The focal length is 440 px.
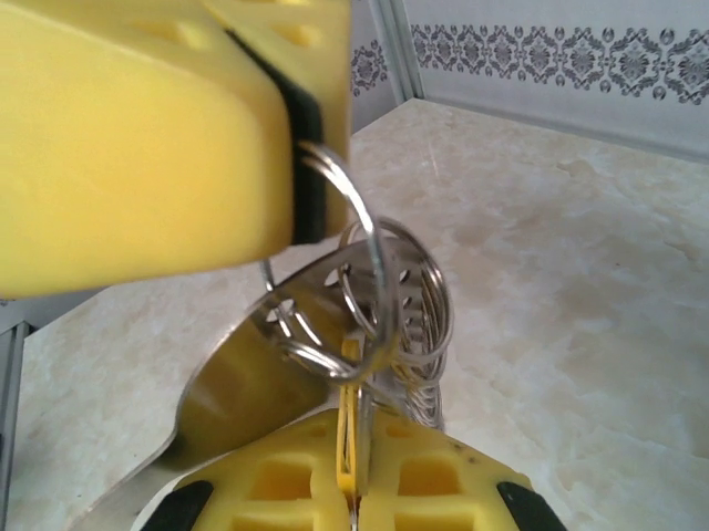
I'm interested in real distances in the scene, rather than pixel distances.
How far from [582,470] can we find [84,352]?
54.0cm

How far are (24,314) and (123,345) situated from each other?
24.0 cm

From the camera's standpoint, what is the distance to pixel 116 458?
0.389 metres

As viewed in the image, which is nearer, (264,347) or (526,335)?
(264,347)

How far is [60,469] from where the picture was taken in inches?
15.86

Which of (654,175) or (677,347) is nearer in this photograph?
(677,347)

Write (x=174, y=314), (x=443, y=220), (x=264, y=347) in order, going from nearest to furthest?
(x=264, y=347), (x=443, y=220), (x=174, y=314)

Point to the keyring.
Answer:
(371, 266)

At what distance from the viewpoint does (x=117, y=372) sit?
0.479 metres

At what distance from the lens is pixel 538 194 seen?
0.462 meters

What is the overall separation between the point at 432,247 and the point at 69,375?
0.443 metres

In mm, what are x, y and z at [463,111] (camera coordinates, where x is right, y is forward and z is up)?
(164, 654, 240)

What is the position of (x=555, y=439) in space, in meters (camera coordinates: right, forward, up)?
(0.131, 0.282, -0.111)

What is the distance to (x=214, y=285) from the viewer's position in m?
0.538

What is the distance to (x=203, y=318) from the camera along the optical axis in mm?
499

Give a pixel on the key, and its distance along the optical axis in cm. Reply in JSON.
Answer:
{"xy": [348, 426], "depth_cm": 7.0}

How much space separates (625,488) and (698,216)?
0.834 ft

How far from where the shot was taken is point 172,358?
1.528 ft

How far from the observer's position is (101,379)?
1.571 ft
